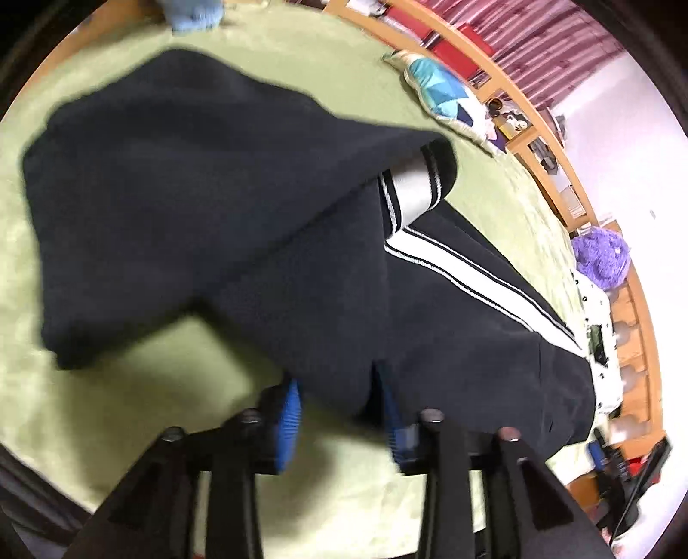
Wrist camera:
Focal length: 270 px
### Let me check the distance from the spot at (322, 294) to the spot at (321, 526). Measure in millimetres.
about 135 millimetres

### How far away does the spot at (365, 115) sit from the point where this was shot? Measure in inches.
about 11.7 inches

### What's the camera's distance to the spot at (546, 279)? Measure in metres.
about 0.480 metres

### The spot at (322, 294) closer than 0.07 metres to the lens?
no

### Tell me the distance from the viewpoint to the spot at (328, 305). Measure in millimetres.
about 123 millimetres

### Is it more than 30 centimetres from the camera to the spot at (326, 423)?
no

